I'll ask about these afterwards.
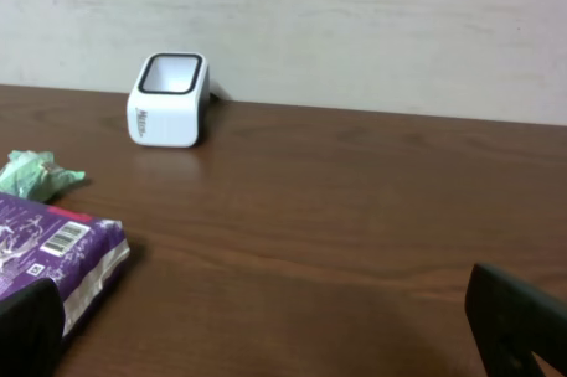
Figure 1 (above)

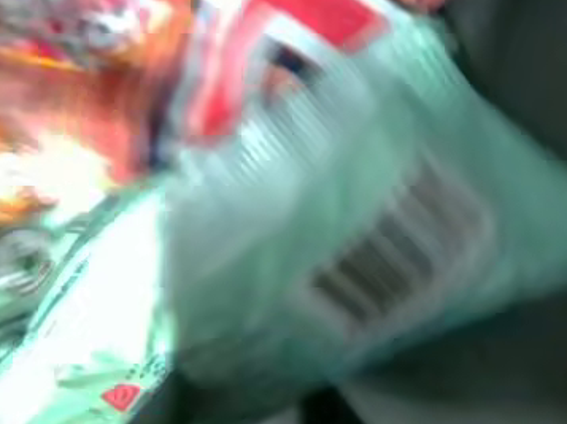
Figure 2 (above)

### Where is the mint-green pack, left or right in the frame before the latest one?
left

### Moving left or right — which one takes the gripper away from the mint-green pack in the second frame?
left

